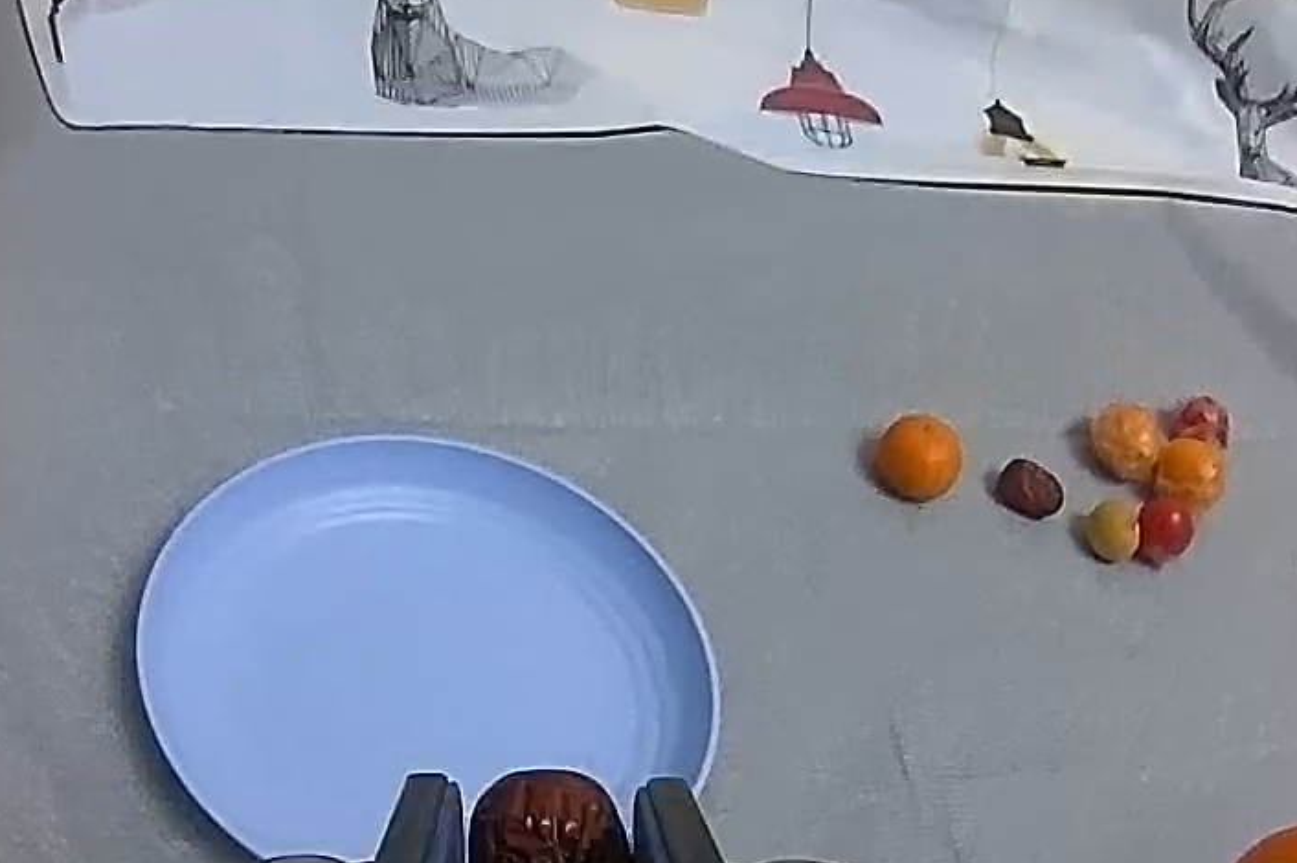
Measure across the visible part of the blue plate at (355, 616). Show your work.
True size ≈ 19.3 cm
Edge pixels: (139, 684), (685, 592)
Size in pixels = √((685 - 139)² + (684 - 592)²) = 554 px
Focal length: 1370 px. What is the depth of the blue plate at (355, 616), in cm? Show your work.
Distance = focal length · true size / size in pixels = 1370 · 19.3 / 554 = 47.7 cm
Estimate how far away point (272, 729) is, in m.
0.43
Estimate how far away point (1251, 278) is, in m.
0.77
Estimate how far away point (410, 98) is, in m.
0.71
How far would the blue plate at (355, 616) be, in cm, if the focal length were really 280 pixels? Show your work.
Distance = focal length · true size / size in pixels = 280 · 19.3 / 554 = 9.8 cm
